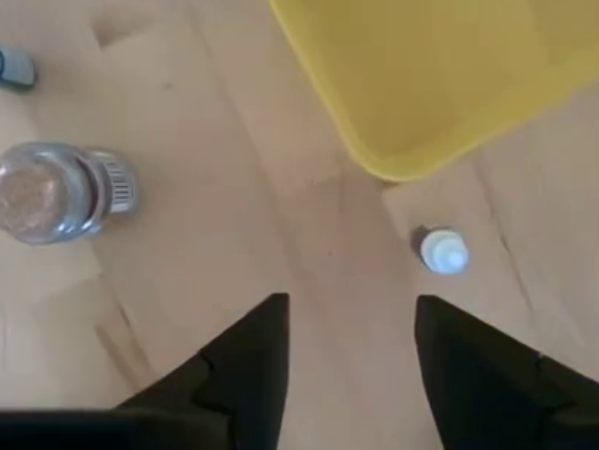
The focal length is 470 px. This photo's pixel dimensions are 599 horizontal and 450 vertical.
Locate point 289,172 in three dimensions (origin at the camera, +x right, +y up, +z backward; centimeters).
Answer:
(-0.5, 2.5, -22.5)

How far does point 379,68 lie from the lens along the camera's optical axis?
21.6 cm

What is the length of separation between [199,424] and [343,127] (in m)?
0.121

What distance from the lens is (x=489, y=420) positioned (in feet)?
0.230

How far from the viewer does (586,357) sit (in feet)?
0.733

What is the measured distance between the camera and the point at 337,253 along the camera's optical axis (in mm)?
228

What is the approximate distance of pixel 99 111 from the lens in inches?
9.02

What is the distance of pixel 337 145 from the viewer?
8.74 inches

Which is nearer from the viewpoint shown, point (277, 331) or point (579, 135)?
point (277, 331)

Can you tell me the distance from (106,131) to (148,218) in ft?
0.151

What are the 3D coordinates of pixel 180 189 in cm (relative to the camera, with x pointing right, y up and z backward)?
(-5.7, 1.7, -23.0)

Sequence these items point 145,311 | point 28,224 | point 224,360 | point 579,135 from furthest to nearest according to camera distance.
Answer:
point 145,311
point 579,135
point 28,224
point 224,360

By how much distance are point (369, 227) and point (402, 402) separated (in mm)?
91

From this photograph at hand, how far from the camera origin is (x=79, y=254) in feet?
0.781

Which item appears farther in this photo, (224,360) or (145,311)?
(145,311)

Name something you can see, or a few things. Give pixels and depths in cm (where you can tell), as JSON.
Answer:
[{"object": "clear glass jar", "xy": [55, 195]}, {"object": "dropper bottle", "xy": [443, 250], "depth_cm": 18.0}]

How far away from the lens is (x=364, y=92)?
218 mm

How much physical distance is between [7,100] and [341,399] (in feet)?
0.722
